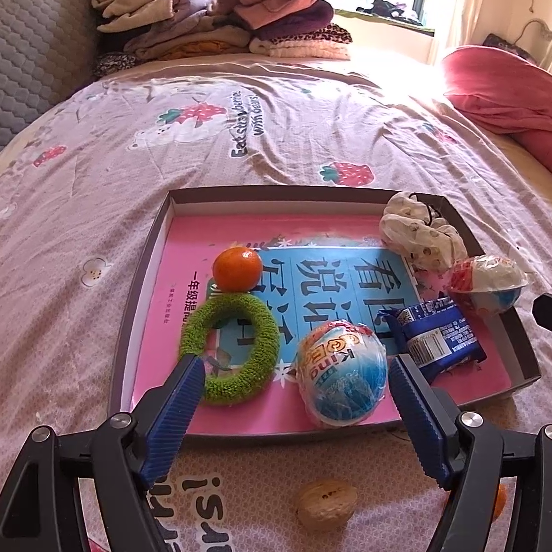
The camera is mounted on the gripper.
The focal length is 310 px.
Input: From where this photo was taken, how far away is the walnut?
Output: 12.4 centimetres.
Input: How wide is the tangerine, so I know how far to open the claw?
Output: I'd say 3.9 centimetres.
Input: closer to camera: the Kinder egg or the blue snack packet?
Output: The Kinder egg, by the look of it.
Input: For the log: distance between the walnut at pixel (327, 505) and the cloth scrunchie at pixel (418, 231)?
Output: Straight line: 20.6 centimetres.
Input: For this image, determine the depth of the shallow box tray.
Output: Close to 21.5 centimetres.
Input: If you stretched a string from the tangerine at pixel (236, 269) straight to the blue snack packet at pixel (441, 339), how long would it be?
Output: Straight line: 15.6 centimetres.
